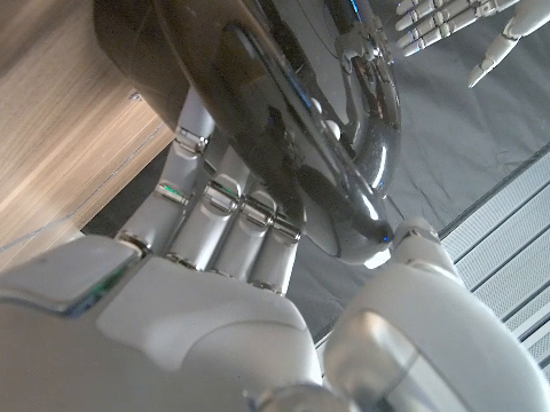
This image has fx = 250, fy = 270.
- Is point (x=469, y=36) at a shallower depth than point (x=446, y=31)? (yes/no)
- No
- How far does the camera sit from point (x=1, y=121)?
- 140 millimetres
- Which has the larger depth value, point (x=521, y=220) or point (x=67, y=111)?
- Point (x=521, y=220)
- Next, the distance between point (x=521, y=220) and point (x=140, y=185).
- 2015 millimetres
- Tell which is farther away: point (x=140, y=185) or point (x=410, y=161).
- Point (x=410, y=161)
- Distance, point (x=446, y=31) to point (x=1, y=121)?
- 531 millimetres
